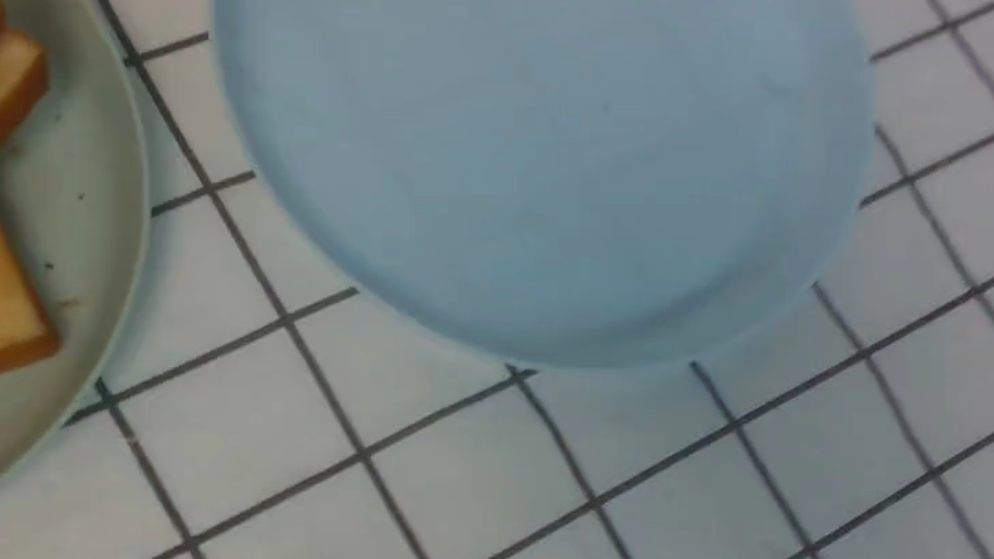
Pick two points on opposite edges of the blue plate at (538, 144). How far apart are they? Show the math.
Real size ≈ 17.7 cm
Opposite edges: (251, 161), (870, 161)
Size in the image = 870 − 251 = 619 px
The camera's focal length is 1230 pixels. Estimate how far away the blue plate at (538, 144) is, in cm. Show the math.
Distance from the camera = focal length × real size ÷ size in the image = 1230 × 17.7 ÷ 619 = 35.2 cm
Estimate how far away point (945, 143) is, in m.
0.387
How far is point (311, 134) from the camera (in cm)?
33.0
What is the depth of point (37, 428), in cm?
29.0
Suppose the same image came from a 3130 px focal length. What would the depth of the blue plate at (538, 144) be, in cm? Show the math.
Distance from the camera = focal length × real size ÷ size in the image = 3130 × 17.7 ÷ 619 = 89.5 cm
